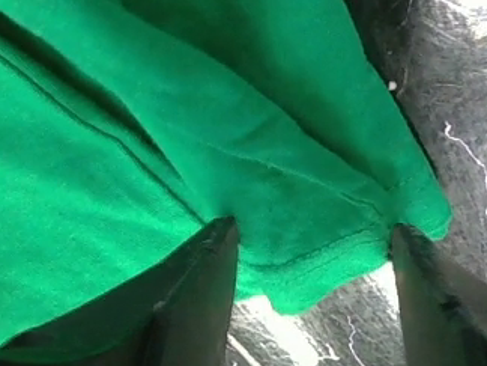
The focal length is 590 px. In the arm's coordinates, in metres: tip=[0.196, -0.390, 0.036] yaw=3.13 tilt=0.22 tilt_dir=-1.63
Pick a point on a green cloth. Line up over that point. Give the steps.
Green cloth: at (130, 67)
Where the gripper would land: (316, 224)
Gap right in the picture ≈ -0.039 m
Gap up in the picture ≈ 0.048 m
Picture right, in the arm's axes = (cos(yaw), sin(yaw)) = (cos(3.13), sin(3.13)) = (-1.000, 0.012)
Picture up, in the arm's axes = (-sin(yaw), cos(yaw)) = (-0.012, -1.000)
Move = gap right · picture right + gap up · picture up = -0.039 · (-1.000, 0.012) + 0.048 · (-0.012, -1.000) = (0.038, -0.048) m
Target = tip + move = (0.196, -0.390) + (0.038, -0.048) = (0.234, -0.438) m
Distance to move = √(0.038² + (-0.048)²) = 0.061 m
Lined up before moving (within 0.02 m)? 0.061 ≥ 0.02, so no
